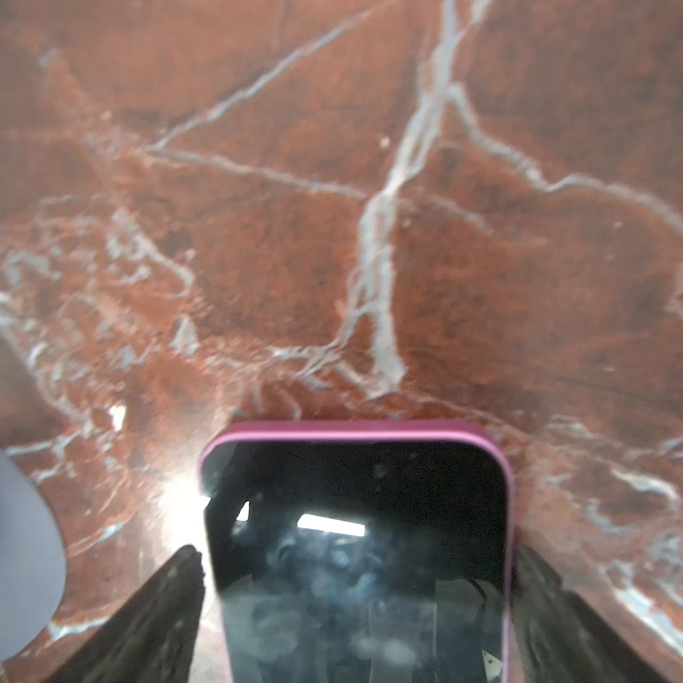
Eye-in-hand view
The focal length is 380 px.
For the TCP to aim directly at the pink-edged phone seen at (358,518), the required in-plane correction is 1 mm right and 15 mm up.
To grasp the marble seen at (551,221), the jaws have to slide right.
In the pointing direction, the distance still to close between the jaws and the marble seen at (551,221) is 19 mm.
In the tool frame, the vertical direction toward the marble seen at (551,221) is up.
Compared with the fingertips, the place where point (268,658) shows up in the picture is lower.
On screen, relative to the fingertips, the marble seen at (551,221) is higher.
